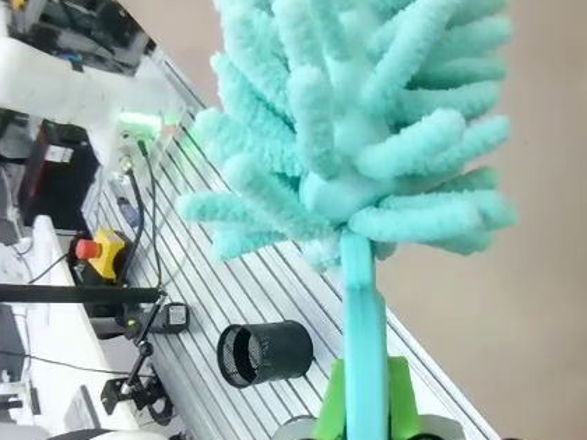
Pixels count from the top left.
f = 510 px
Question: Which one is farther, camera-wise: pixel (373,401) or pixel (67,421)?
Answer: pixel (67,421)

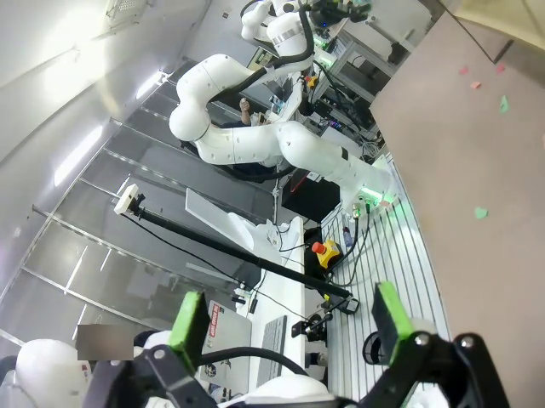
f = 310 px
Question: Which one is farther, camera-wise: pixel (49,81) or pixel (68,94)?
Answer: pixel (68,94)

